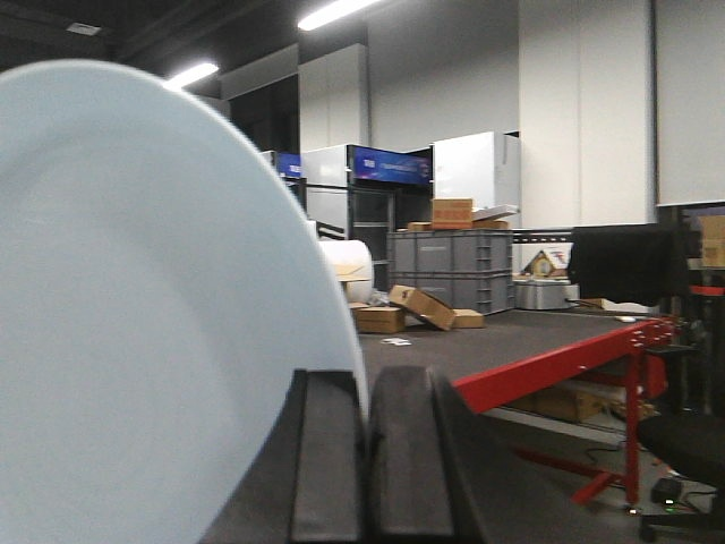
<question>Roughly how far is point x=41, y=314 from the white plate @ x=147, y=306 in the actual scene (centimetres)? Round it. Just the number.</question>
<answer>4</answer>
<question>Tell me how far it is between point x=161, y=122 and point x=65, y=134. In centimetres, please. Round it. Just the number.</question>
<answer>3</answer>
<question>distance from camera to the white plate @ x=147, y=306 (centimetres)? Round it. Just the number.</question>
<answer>15</answer>
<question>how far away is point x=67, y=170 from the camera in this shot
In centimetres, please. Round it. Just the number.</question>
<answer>16</answer>
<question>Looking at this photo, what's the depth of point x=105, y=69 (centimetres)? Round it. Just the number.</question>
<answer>14</answer>
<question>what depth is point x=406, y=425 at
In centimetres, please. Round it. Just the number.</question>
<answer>9</answer>
